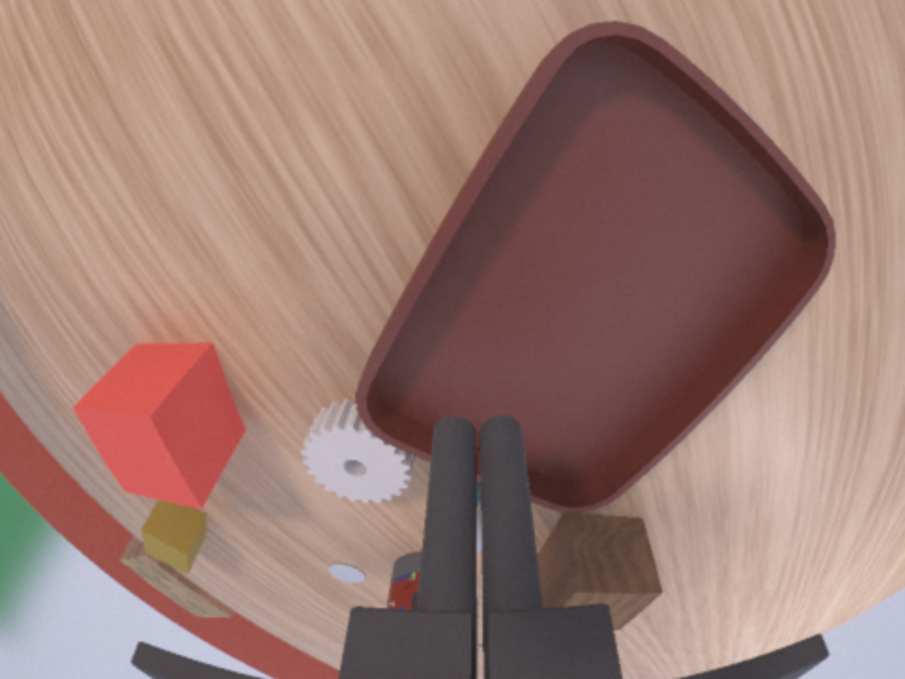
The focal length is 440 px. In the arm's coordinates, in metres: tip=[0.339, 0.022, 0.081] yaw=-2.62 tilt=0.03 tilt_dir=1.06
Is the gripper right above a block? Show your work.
Block: pixel (165, 421)
Going straight down, the gripper lands at: (480, 354)
Error right in the image: about -0.116 m
Error up in the image: about -0.003 m
Image right, in the arm's axes = (cos(yaw), sin(yaw)) = (cos(-2.62), sin(-2.62)) = (-0.867, -0.498)
Image up, in the arm's axes = (-sin(yaw), cos(yaw)) = (0.498, -0.867)
Move = error right * image right + error up * image up = -0.116 * (-0.867, -0.498) + (-0.003) * (0.498, -0.867) = (0.099, 0.060) m
Target = tip + move = (0.339, 0.022) + (0.099, 0.060) = (0.438, 0.082) m
Length of the move = sqrt(0.099^2 + 0.060^2) = 0.116 m
Lined up (within 0.02 m)? 0.116 >= 0.02, so no
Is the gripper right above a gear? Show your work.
Gear: pixel (359, 444)
Going straight down, the gripper lands at: (480, 354)
Error right in the image: about -0.049 m
Error up in the image: about -0.034 m
Image right, in the arm's axes = (cos(yaw), sin(yaw)) = (cos(-2.62), sin(-2.62)) = (-0.867, -0.498)
Image up, in the arm's axes = (-sin(yaw), cos(yaw)) = (0.498, -0.867)
Move = error right * image right + error up * image up = -0.049 * (-0.867, -0.498) + (-0.034) * (0.498, -0.867) = (0.026, 0.054) m
Target = tip + move = (0.339, 0.022) + (0.026, 0.054) = (0.365, 0.076) m
Length of the move = sqrt(0.026^2 + 0.054^2) = 0.060 m
Lined up (within 0.02 m)? 0.060 >= 0.02, so no
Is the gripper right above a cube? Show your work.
Cube: pixel (174, 534)
Going straight down, the gripper lands at: (480, 354)
Error right in the image: about -0.194 m
Error up in the image: about -0.120 m
Image right, in the arm's axes = (cos(yaw), sin(yaw)) = (cos(-2.62), sin(-2.62)) = (-0.867, -0.498)
Image up, in the arm's axes = (-sin(yaw), cos(yaw)) = (0.498, -0.867)
Move = error right * image right + error up * image up = -0.194 * (-0.867, -0.498) + (-0.120) * (0.498, -0.867) = (0.108, 0.201) m
Target = tip + move = (0.339, 0.022) + (0.108, 0.201) = (0.447, 0.223) m
Length of the move = sqrt(0.108^2 + 0.201^2) = 0.228 m
Lined up (within 0.02 m)? 0.228 >= 0.02, so no
